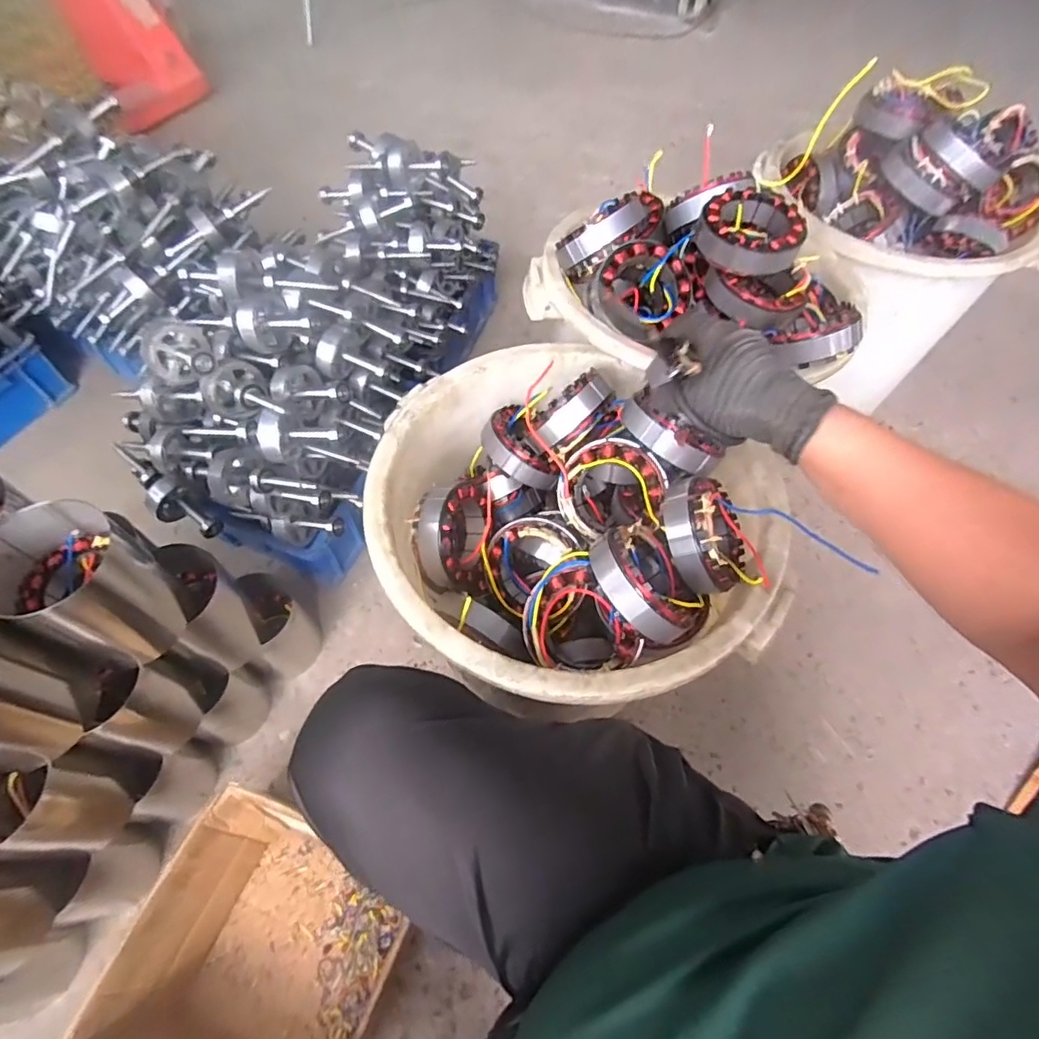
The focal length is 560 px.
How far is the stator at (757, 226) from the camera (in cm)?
64.3
